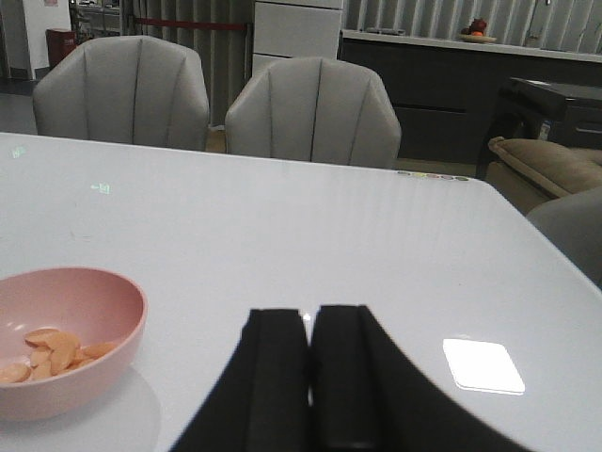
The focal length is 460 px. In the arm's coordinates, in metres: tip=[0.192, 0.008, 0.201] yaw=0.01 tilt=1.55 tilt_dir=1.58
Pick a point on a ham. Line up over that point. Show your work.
Ham: pixel (52, 353)
Spot straight below the gripper: (310, 342)
Gap right in the image ~ -0.183 m
Gap up in the image ~ 0.190 m (as if seen from straight overhead; perspective puts the point's pixel below the landing spot)
Image right, in the arm's axes = (cos(yaw), sin(yaw)) = (cos(0.01), sin(0.01)) = (1.000, 0.010)
Image up, in the arm's axes = (-sin(yaw), cos(yaw)) = (-0.010, 1.000)
Move = gap right * image right + gap up * image up = -0.183 * (1.000, 0.010) + 0.190 * (-0.010, 1.000) = (-0.185, 0.188) m
Target = tip + move = (0.192, 0.008) + (-0.185, 0.188) = (0.007, 0.196) m
Distance to move = sqrt((-0.185)**2 + 0.188**2) = 0.264 m
Lined up before the move (within 0.02 m)? 0.264 >= 0.02, so no
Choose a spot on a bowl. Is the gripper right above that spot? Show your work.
Bowl: pixel (56, 396)
Spot straight below the gripper: (310, 342)
Gap right in the image ~ -0.143 m
Gap up in the image ~ 0.121 m (as if seen from straight overhead; perspective puts the point's pixel below the landing spot)
Image right, in the arm's axes = (cos(yaw), sin(yaw)) = (cos(0.01), sin(0.01)) = (1.000, 0.010)
Image up, in the arm's axes = (-sin(yaw), cos(yaw)) = (-0.010, 1.000)
Move = gap right * image right + gap up * image up = -0.143 * (1.000, 0.010) + 0.121 * (-0.010, 1.000) = (-0.144, 0.120) m
Target = tip + move = (0.192, 0.008) + (-0.144, 0.120) = (0.048, 0.128) m
Distance to move = sqrt((-0.144)**2 + 0.120**2) = 0.187 m
Lined up (within 0.02 m)? 0.187 >= 0.02, so no
